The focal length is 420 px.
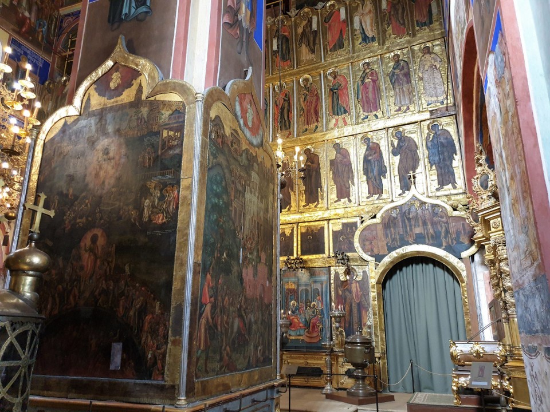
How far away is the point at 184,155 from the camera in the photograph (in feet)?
14.7

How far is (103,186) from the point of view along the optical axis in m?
4.81

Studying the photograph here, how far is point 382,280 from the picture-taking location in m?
11.0

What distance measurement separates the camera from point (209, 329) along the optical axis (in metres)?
4.29

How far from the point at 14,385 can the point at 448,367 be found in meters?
9.92

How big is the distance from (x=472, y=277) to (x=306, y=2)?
10464 millimetres

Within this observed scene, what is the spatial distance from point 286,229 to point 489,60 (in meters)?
8.09

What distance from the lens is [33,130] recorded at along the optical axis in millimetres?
5336

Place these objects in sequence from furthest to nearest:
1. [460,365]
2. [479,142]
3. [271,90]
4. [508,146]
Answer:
1. [271,90]
2. [479,142]
3. [460,365]
4. [508,146]

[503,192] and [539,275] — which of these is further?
[503,192]

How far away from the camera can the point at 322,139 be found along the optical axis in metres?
12.6

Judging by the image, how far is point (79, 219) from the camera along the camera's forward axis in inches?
189

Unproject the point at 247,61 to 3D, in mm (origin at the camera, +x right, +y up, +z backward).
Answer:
(-413, 2195, -6316)

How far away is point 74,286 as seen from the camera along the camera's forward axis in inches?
179

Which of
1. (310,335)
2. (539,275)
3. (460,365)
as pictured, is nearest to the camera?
(539,275)

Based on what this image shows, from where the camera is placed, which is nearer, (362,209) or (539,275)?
(539,275)

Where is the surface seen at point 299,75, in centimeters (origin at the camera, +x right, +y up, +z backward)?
(81, 428, -1360)

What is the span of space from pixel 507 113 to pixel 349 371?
752 centimetres

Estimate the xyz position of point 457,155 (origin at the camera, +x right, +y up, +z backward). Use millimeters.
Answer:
(4740, 1302, -10812)

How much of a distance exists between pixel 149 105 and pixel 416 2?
10788 millimetres

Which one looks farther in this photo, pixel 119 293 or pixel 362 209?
pixel 362 209

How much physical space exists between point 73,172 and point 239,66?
8.84ft

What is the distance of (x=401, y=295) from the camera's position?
1095 cm
